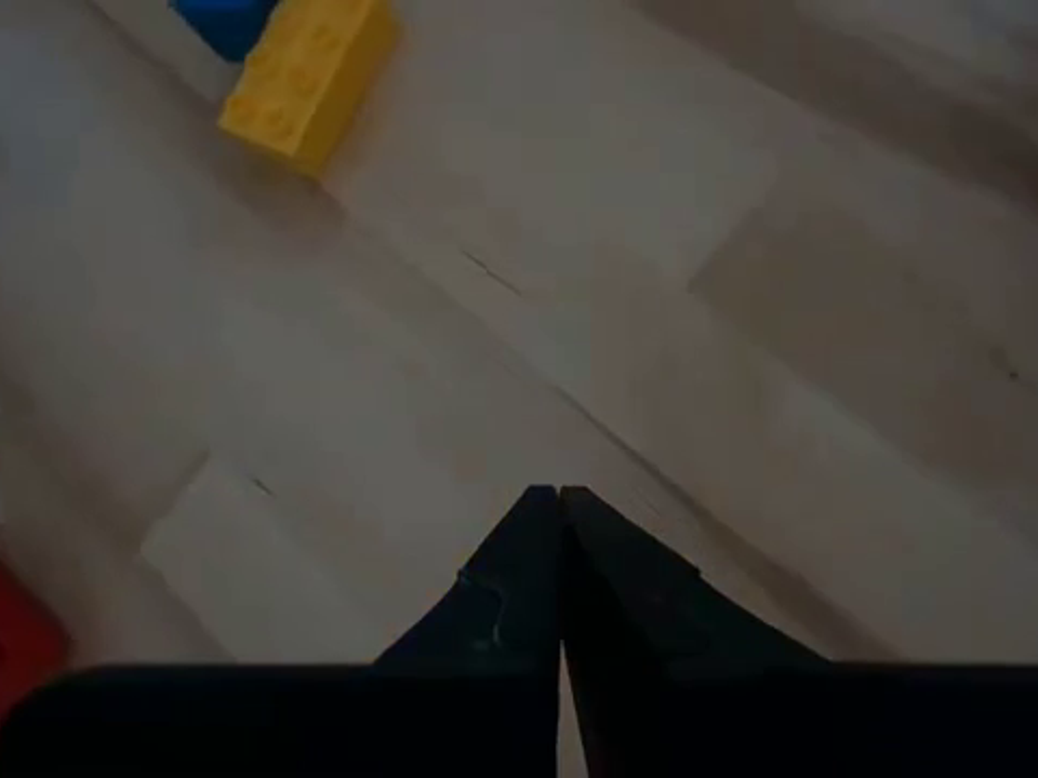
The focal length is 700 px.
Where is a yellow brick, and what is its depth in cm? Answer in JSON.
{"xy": [321, 55], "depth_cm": 22.6}
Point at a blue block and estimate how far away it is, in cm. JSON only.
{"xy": [238, 33], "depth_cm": 23.7}
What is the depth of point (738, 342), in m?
0.204
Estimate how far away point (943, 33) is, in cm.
20.4
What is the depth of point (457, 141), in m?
0.233
